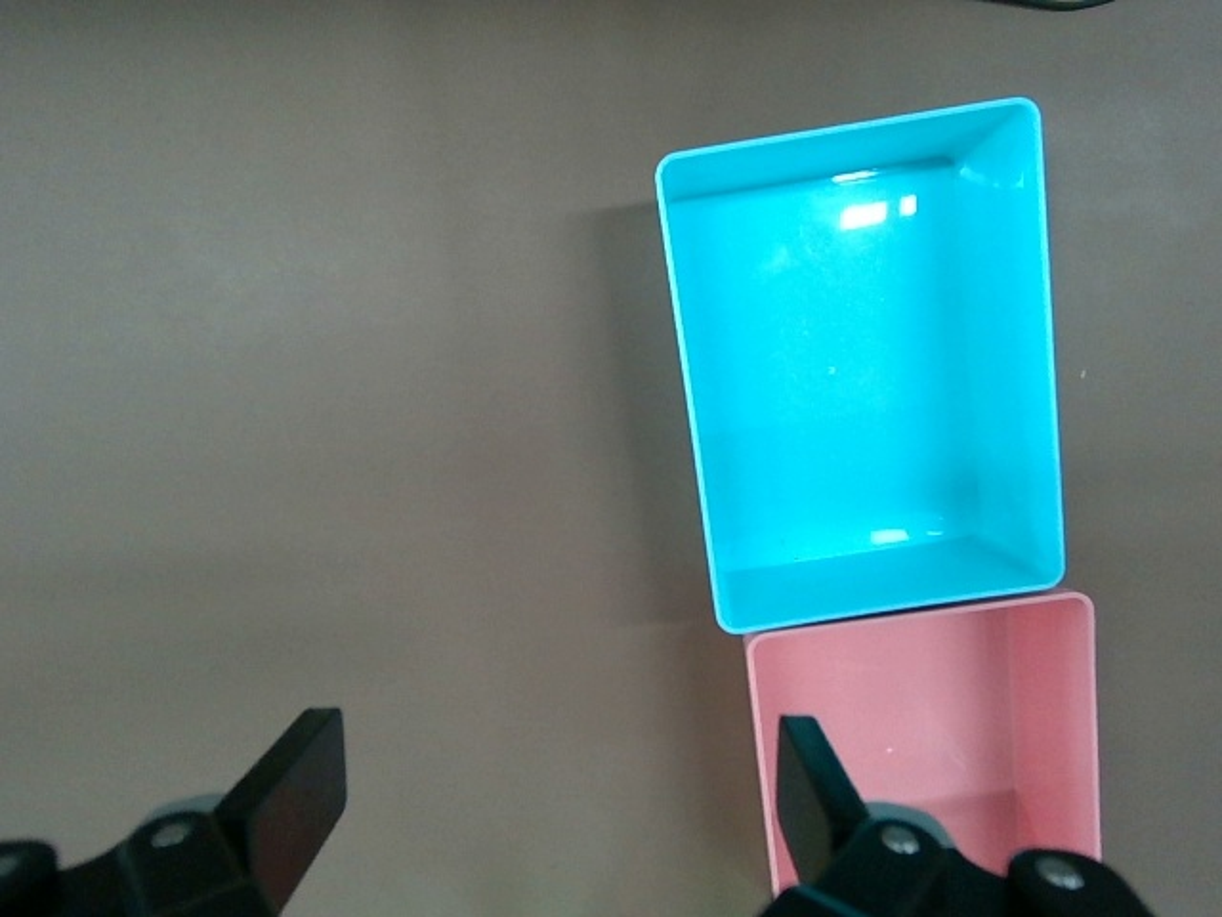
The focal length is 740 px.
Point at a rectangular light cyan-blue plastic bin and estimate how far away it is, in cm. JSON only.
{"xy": [860, 266], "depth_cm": 56.3}
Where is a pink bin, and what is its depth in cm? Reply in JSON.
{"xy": [957, 711], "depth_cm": 61.1}
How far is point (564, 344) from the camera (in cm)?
57.5
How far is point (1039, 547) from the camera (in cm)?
51.6
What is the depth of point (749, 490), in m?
0.592
